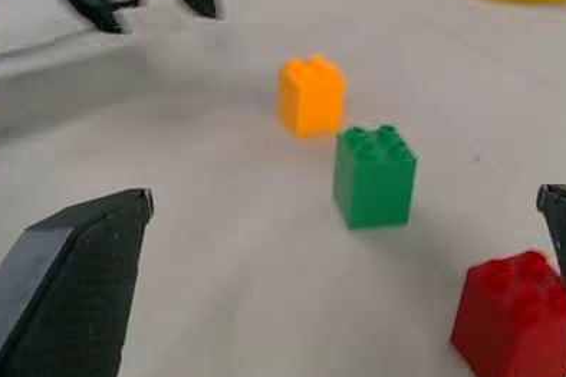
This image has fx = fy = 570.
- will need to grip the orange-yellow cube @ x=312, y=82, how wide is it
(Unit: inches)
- about 1.6 inches
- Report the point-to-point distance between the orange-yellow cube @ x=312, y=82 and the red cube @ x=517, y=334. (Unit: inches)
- about 7.7 inches
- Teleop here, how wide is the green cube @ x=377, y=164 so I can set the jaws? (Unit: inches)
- about 1.6 inches
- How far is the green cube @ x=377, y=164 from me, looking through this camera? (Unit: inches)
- about 10.3 inches
